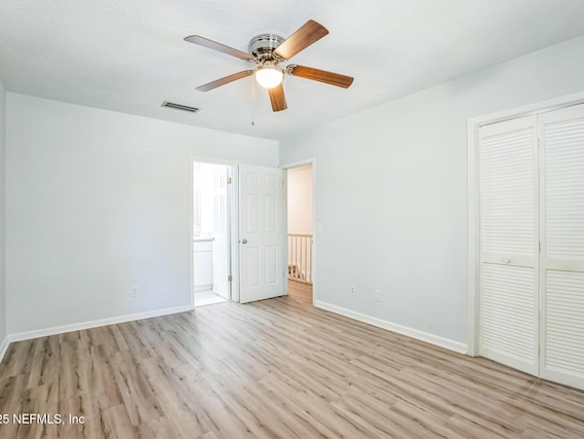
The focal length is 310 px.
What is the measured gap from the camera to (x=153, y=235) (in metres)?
4.14

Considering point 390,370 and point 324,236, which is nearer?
point 390,370

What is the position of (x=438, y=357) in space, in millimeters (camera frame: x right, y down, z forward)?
(1352, 1265, 2806)

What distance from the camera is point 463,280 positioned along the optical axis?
289 centimetres

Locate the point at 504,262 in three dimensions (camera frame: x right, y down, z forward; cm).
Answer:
(187, 38, 268)

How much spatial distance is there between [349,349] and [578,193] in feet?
7.51

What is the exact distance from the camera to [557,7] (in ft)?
6.29

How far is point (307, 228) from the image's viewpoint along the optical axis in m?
7.51

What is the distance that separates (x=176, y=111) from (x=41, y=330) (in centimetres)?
288

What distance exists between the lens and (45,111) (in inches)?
137

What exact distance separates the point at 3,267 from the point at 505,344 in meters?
4.83

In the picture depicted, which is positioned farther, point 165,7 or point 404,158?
point 404,158

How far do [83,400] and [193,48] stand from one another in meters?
2.70

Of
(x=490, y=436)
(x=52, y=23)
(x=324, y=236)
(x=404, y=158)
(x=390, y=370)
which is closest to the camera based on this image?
(x=490, y=436)

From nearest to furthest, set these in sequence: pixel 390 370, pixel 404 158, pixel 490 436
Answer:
pixel 490 436, pixel 390 370, pixel 404 158

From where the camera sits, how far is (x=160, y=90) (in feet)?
10.6

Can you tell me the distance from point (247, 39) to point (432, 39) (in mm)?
1367

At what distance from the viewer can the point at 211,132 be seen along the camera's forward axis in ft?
15.1

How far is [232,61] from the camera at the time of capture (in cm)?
257

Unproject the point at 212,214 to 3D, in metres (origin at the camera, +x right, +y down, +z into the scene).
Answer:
(-1.38, -0.09, 5.45)

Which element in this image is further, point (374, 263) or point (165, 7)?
point (374, 263)

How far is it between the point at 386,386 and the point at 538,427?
0.93m

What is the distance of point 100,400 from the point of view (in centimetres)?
222
